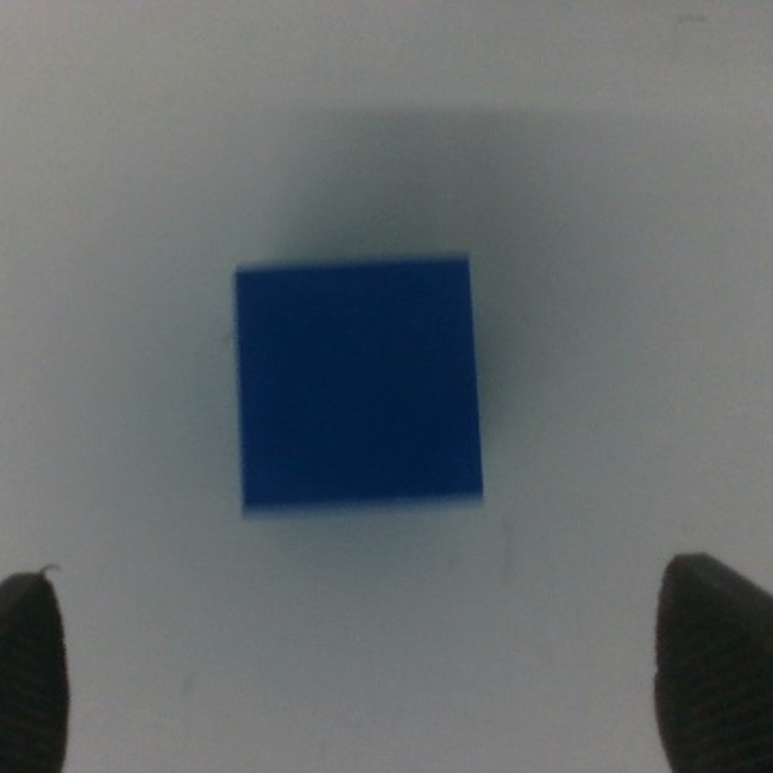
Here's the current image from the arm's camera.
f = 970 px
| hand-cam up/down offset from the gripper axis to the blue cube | up by 11 millimetres |
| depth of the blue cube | 202 millimetres |
